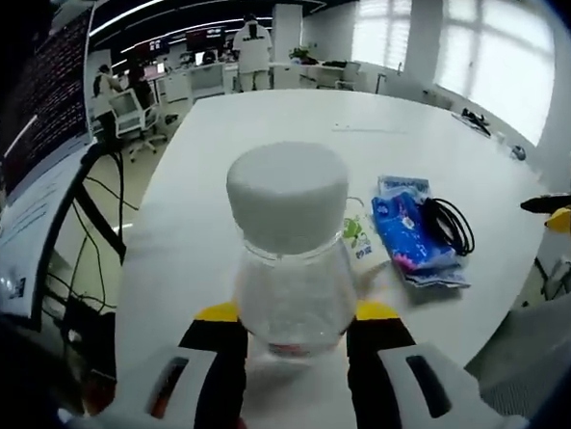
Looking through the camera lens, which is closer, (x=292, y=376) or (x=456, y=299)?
(x=292, y=376)

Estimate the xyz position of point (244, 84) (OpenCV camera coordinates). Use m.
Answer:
(-0.585, -1.753, 2.323)

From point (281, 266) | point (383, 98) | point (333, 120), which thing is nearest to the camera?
point (281, 266)

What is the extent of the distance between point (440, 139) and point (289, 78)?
2892 mm

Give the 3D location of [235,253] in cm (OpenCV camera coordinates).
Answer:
(-6.2, 4.7, 24.3)

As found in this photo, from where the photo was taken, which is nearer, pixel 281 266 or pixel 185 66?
pixel 281 266

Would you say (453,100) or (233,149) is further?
(453,100)

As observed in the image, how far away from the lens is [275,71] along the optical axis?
8.459 ft

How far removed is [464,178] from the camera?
1.231 feet

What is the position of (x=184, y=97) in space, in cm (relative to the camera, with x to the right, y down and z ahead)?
(-263.2, -295.0, 413.4)

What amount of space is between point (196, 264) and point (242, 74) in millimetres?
2804

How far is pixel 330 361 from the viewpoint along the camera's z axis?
153 mm

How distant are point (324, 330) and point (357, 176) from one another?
1.061 ft

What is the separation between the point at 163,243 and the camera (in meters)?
0.251

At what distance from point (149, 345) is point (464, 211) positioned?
0.547 metres

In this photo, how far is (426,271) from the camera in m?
0.191

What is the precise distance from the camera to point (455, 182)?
36.0 centimetres

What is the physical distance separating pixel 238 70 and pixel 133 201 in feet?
6.649

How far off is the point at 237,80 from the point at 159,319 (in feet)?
9.545

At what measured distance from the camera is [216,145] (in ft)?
1.470

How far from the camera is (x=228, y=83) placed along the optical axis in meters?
2.194

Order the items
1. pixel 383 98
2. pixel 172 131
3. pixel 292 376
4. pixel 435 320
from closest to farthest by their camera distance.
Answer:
pixel 292 376 < pixel 435 320 < pixel 383 98 < pixel 172 131

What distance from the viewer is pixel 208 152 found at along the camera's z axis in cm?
42.4
